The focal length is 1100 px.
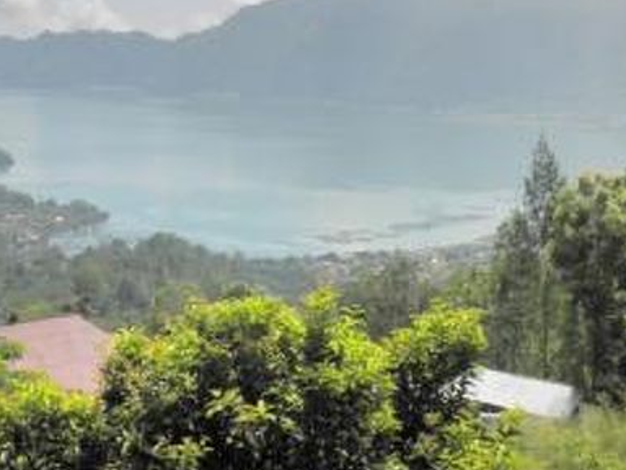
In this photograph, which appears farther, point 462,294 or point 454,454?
point 462,294

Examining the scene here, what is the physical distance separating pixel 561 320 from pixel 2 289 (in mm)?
56888

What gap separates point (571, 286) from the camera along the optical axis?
19.9 metres

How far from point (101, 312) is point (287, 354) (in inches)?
2525

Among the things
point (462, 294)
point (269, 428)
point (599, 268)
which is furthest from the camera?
point (462, 294)

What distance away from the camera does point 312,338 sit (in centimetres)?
470

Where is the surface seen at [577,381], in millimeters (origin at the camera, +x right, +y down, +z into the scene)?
(5110, 2808, 21820)

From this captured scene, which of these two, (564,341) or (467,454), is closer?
(467,454)

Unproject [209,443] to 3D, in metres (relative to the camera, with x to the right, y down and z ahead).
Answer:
(-0.42, 0.83, 4.48)

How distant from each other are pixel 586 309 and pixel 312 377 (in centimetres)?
1618

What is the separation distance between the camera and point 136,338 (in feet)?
16.4

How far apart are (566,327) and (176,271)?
59.9m

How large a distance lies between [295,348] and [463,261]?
76.9 meters

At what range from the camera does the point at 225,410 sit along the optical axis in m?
4.44

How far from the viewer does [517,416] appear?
4773 mm

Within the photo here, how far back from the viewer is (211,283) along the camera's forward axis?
70.3 meters

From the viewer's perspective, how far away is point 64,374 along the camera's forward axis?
2358 cm

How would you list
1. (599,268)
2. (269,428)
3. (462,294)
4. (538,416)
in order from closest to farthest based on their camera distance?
1. (269,428)
2. (538,416)
3. (599,268)
4. (462,294)

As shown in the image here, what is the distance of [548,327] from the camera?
81.5ft

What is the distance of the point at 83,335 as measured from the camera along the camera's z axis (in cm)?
2665

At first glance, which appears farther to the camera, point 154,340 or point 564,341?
point 564,341

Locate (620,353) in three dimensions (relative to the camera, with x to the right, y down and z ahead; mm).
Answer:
(5513, 2112, 20295)

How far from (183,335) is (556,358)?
65.7 feet
